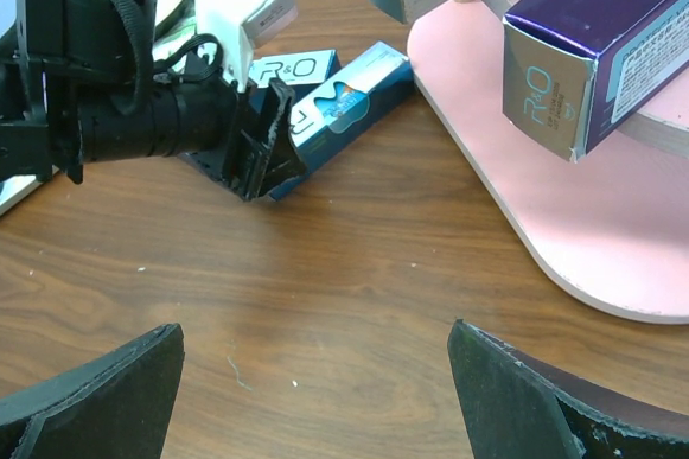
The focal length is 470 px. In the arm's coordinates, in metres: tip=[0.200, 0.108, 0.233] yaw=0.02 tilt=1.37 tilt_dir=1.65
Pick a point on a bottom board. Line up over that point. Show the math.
Bottom board: at (603, 220)
Going straight down, the gripper lands at: (406, 437)
Error right in the image ≈ 0.160 m
Error up in the image ≈ 0.139 m
Image right, in the arm's axes = (cos(yaw), sin(yaw)) = (cos(0.02), sin(0.02)) = (1.000, 0.020)
Image up, in the arm's axes = (-sin(yaw), cos(yaw)) = (-0.020, 1.000)
Move = error right * image right + error up * image up = 0.160 * (1.000, 0.020) + 0.139 * (-0.020, 1.000) = (0.157, 0.142) m
Target = tip + move = (0.200, 0.108) + (0.157, 0.142) = (0.357, 0.250) m
Distance to move = sqrt(0.157^2 + 0.142^2) = 0.212 m
Lined up before the move (within 0.02 m)? 0.212 >= 0.02, so no
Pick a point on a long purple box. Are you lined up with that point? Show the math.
Long purple box: at (592, 49)
Going straight down, the gripper lands at: (406, 437)
Error right in the image ≈ 0.098 m
Error up in the image ≈ 0.077 m
Image right, in the arm's axes = (cos(yaw), sin(yaw)) = (cos(0.02), sin(0.02)) = (1.000, 0.020)
Image up, in the arm's axes = (-sin(yaw), cos(yaw)) = (-0.020, 1.000)
Move = error right * image right + error up * image up = 0.098 * (1.000, 0.020) + 0.077 * (-0.020, 1.000) = (0.096, 0.079) m
Target = tip + move = (0.200, 0.108) + (0.096, 0.079) = (0.296, 0.187) m
Distance to move = sqrt(0.096^2 + 0.079^2) = 0.124 m
Lined up (within 0.02 m)? 0.124 >= 0.02, so no
